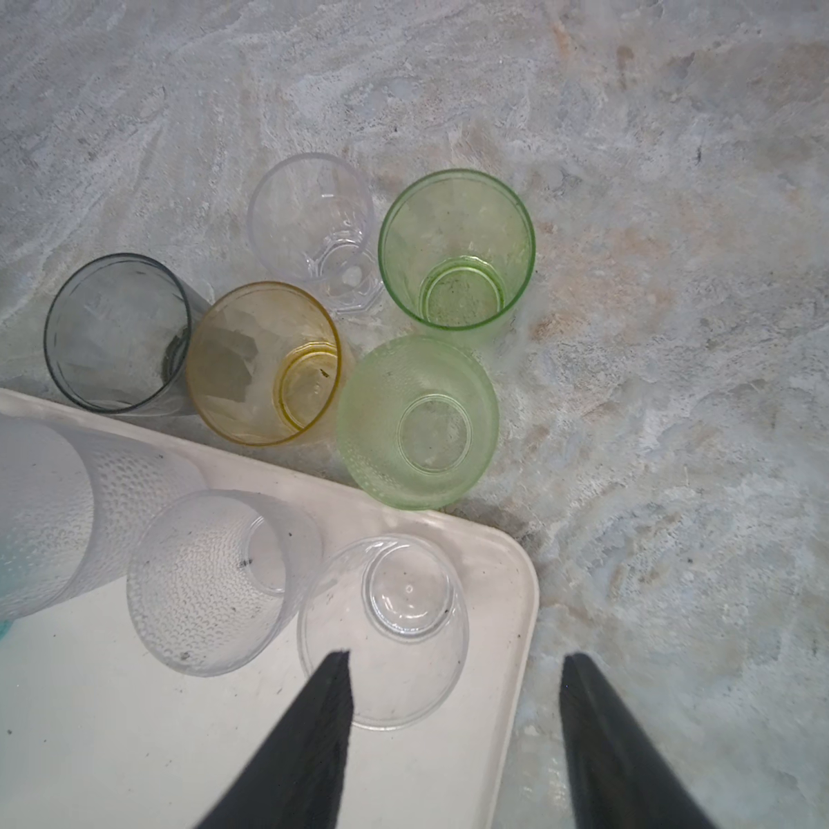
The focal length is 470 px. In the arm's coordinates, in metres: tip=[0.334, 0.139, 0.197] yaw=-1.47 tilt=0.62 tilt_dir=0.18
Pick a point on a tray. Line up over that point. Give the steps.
Tray: at (107, 740)
Spot straight below the gripper: (470, 555)
Gap right in the image ≈ -0.214 m
Gap up in the image ≈ -0.101 m
Image right, in the arm's axes = (cos(yaw), sin(yaw)) = (cos(-1.47), sin(-1.47)) = (0.101, -0.995)
Image up, in the arm's axes = (-sin(yaw), cos(yaw)) = (0.995, 0.101)
Move = gap right × image right + gap up × image up = -0.214 × (0.101, -0.995) + (-0.101) × (0.995, 0.101) = (-0.122, 0.203) m
Target = tip + move = (0.334, 0.139) + (-0.122, 0.203) = (0.212, 0.342) m
Length of the move = √((-0.122)² + 0.203²) = 0.237 m
Lined up before the move (within 0.02 m)? 0.237 ≥ 0.02, so no
